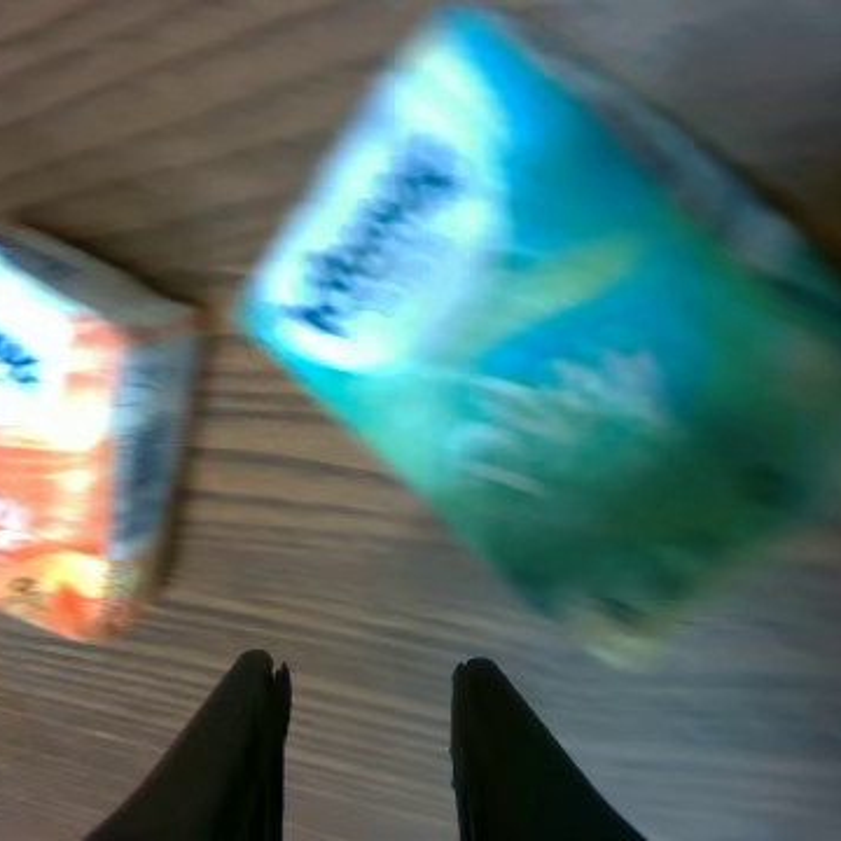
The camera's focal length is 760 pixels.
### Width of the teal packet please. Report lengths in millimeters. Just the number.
71

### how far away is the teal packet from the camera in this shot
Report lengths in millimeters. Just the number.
88

